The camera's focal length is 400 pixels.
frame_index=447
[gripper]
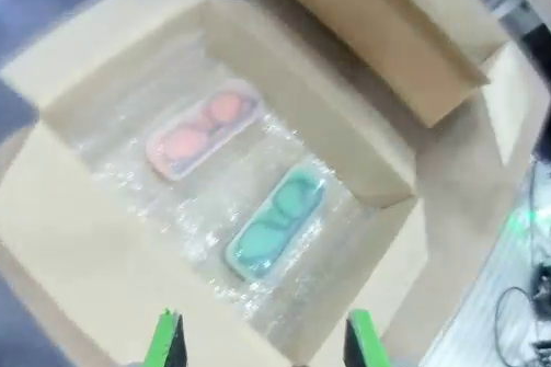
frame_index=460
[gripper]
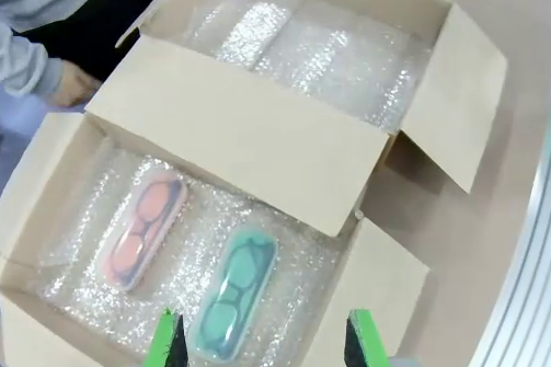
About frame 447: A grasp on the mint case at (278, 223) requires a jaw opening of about 2 inches.
